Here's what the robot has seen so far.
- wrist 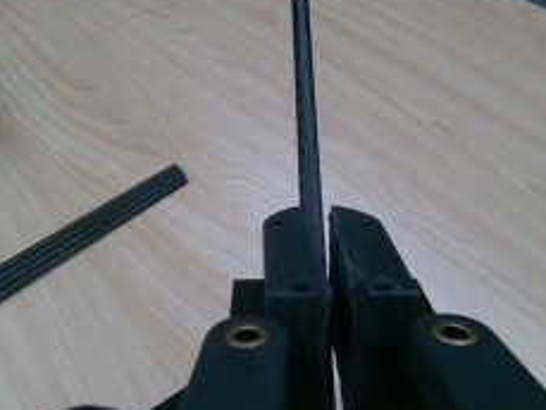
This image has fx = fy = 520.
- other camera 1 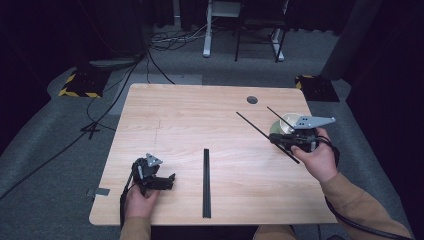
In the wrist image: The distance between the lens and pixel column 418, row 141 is 0.353 metres.
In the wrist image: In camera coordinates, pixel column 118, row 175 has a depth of 0.347 metres.
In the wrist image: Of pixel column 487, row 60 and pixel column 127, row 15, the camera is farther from pixel column 127, row 15.
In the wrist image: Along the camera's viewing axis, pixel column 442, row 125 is 0.362 metres out.
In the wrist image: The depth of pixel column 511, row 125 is 0.359 metres.
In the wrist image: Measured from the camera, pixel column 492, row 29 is 0.429 metres away.
